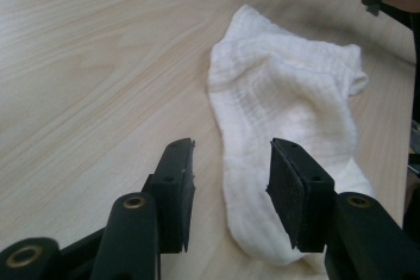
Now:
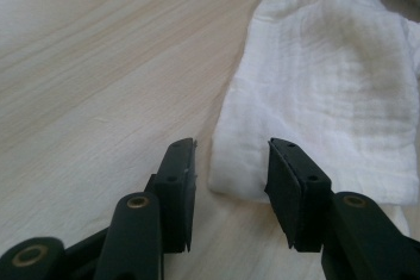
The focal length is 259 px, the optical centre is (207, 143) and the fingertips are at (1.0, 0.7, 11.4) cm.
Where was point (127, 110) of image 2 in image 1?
[134, 161]
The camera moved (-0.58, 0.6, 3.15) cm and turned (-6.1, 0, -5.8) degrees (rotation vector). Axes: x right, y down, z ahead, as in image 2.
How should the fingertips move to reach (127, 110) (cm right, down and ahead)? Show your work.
Match in image 1: (134, 161)
Lens distortion: small
Without the rotation = (134, 161) rotated by (6.1, 0, 5.8) degrees = (134, 126)
Parallax in y = 126 - 110 = 16 px
Pixels from centre = 126 - 143 = -17 px
Depth = (focal length × move down - pixels from centre × move ahead) / parallax = (259 × 0.6 - (-17) × 3.15) / 16 = (155.4 - (-53.55)) / 16 = 208.95 / 16 = 13.1 cm
Right of the camera = (x - centre x) × depth / focal length = (127 - 207) × 13.1 / 259 = -4.0 cm
Down from the camera = (y - centre y) × depth / focal length = (110 - 143) × 13.1 / 259 = -1.7 cm
Offset = (right, down, depth) - fingertips = (-4.0, -1.7, 13.1) - (1.0, 0.7, 11.4) = (-5.0, -2.4, 1.7) cm
Between the fingers? no
